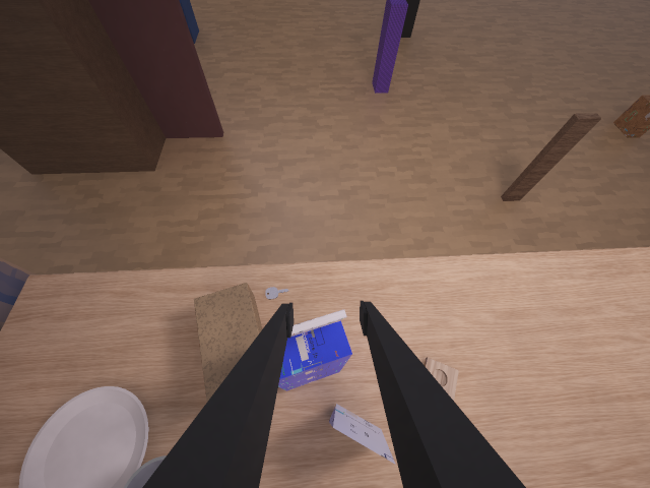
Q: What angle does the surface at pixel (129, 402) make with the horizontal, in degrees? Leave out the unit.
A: 26
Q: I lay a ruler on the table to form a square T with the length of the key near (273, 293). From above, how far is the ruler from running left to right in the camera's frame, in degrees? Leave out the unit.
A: 76
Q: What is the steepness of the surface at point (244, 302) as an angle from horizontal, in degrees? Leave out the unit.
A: 0
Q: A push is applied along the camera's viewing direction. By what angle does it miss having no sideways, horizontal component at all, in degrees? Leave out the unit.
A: 30
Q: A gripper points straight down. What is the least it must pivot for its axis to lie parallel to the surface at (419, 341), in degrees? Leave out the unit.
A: 90
